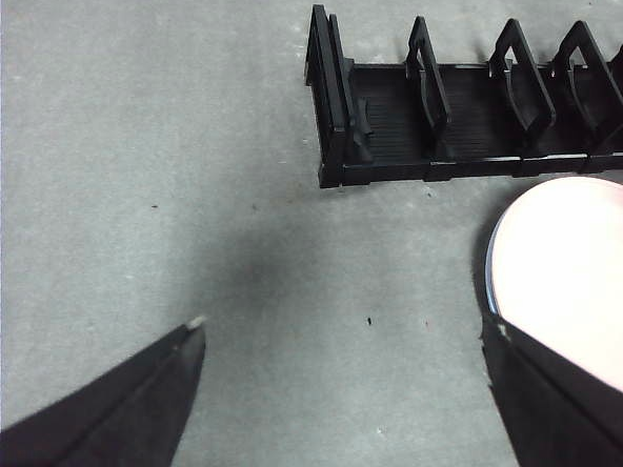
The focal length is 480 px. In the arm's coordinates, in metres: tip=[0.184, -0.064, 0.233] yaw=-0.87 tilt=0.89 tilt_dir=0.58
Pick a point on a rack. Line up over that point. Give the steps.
Rack: at (417, 119)
Spot straight below the gripper: (296, 427)
Gap right in the picture ≈ 0.094 m
Gap up in the picture ≈ 0.251 m
Picture right, in the arm's axes = (cos(yaw), sin(yaw)) = (cos(-0.87), sin(-0.87)) = (0.645, -0.764)
Picture up, in the arm's axes = (-sin(yaw), cos(yaw)) = (0.764, 0.645)
Move = gap right × picture right + gap up × picture up = 0.094 × (0.645, -0.764) + 0.251 × (0.764, 0.645) = (0.252, 0.090) m
Goal = tip + move = (0.184, -0.064) + (0.252, 0.090) = (0.436, 0.026) m
Distance to move = √(0.252² + 0.090²) = 0.268 m
Already lined up (within 0.02 m)? 0.268 ≥ 0.02, so no
